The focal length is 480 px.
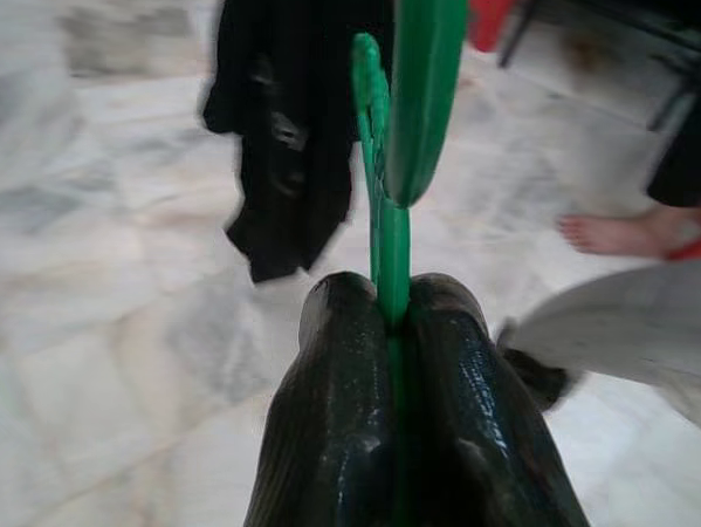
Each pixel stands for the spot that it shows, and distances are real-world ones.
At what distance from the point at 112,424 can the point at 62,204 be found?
1.435 ft

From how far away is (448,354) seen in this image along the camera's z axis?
0.065m

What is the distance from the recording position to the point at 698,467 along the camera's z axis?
0.863 meters

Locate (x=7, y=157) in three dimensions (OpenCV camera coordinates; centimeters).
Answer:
(-68.9, -21.3, 95.6)

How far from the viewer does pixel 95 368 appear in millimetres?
818

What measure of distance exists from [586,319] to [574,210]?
77.6 centimetres

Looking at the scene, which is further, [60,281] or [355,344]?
[60,281]

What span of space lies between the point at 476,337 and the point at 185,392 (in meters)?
0.831

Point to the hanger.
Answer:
(382, 162)

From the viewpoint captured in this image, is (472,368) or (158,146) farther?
(158,146)

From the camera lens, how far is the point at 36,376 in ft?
2.655

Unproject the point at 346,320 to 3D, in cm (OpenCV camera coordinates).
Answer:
(0.0, 0.9, 7.1)

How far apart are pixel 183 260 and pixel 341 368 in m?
0.895

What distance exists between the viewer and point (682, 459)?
86.7cm

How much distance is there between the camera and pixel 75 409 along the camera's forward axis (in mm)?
794

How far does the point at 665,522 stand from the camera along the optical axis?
0.822 metres

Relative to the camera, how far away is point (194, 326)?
85.6cm
